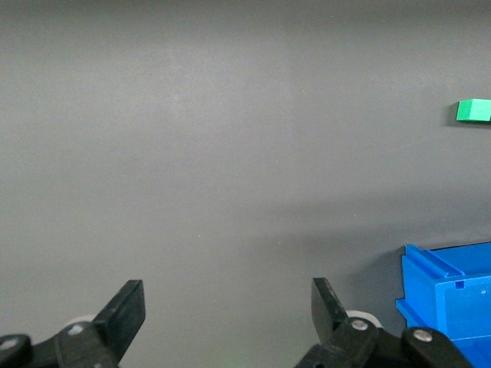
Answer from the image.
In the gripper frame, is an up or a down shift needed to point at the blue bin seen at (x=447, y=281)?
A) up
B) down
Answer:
B
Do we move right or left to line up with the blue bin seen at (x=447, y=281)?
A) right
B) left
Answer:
A
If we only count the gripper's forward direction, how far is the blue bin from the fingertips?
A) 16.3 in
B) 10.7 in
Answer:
B
